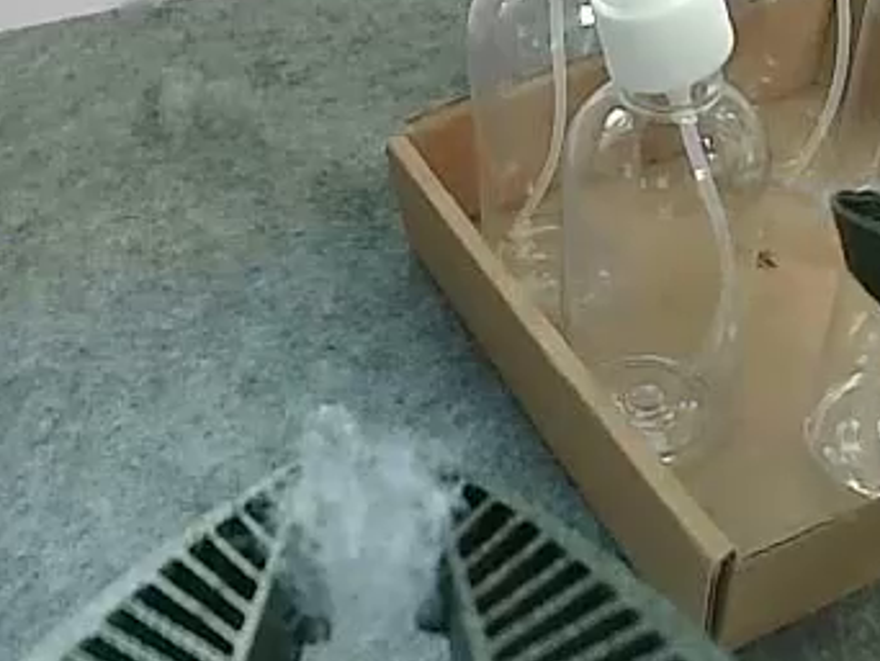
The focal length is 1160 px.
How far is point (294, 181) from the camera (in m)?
0.370
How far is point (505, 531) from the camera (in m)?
0.113
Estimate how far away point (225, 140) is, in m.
0.388
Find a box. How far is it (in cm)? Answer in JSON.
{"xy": [734, 554], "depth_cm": 21.9}
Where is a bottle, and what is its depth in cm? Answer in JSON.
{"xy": [665, 145], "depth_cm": 21.9}
